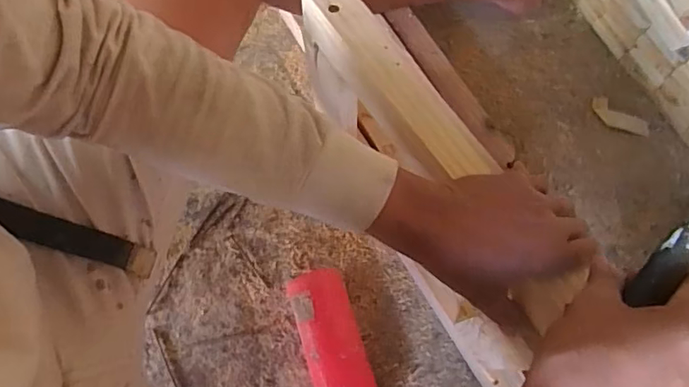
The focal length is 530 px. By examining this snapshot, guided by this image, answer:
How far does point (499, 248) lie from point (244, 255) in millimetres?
429

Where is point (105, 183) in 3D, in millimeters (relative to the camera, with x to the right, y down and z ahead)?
(-200, -8, 444)

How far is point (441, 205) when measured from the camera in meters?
0.363

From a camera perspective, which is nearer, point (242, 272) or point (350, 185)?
point (350, 185)

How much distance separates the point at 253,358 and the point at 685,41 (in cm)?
65.9

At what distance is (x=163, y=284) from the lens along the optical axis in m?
0.696

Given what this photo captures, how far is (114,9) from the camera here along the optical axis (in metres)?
0.316

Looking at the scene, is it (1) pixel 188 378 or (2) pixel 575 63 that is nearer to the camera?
(1) pixel 188 378

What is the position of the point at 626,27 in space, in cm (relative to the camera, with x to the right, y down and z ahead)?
(38.8, -22.9, 73.0)

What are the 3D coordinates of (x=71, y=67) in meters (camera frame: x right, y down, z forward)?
(-0.153, -0.070, 0.296)

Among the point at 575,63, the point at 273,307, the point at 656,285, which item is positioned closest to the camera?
the point at 656,285

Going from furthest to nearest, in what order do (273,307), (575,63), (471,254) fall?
(575,63), (273,307), (471,254)

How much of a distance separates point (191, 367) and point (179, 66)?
18.00 inches

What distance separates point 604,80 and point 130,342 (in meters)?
0.687

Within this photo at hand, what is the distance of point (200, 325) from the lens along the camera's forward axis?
0.683 metres

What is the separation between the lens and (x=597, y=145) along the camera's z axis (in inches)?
29.06

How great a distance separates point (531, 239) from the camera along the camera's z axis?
34.9cm

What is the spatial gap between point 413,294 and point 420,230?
336 millimetres

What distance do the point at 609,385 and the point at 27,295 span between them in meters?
0.325

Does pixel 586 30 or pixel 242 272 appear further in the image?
pixel 586 30

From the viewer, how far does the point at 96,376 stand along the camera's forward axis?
0.406 m

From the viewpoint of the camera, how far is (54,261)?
0.411 m

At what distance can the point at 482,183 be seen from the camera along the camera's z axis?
38.4cm
